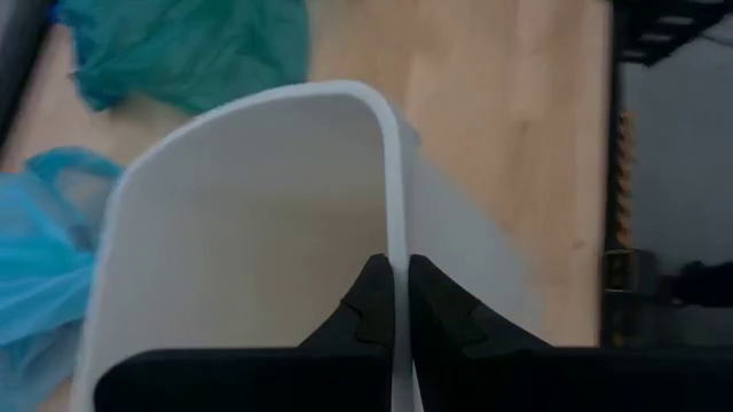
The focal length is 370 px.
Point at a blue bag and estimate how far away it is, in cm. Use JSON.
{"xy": [54, 195], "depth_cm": 36.5}
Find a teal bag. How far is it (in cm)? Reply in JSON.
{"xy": [197, 53], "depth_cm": 40.4}
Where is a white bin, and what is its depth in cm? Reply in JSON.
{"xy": [233, 256], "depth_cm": 21.0}
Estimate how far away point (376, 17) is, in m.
0.465
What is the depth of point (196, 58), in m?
0.402
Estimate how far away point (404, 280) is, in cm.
9.5
